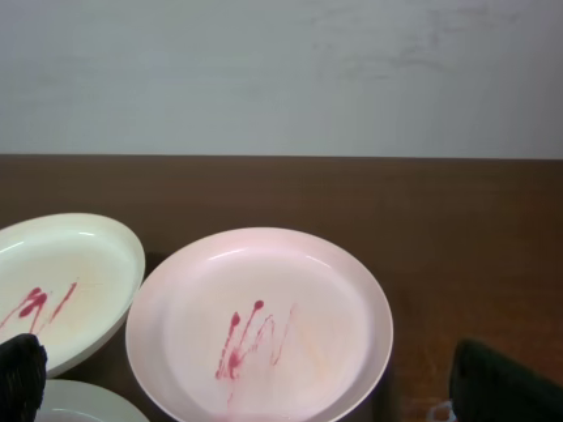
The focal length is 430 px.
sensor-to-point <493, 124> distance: 0.60 meters
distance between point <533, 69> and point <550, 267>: 0.29 meters
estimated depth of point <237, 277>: 0.36 meters
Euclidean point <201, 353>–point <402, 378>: 0.14 meters
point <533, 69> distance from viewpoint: 0.56 meters
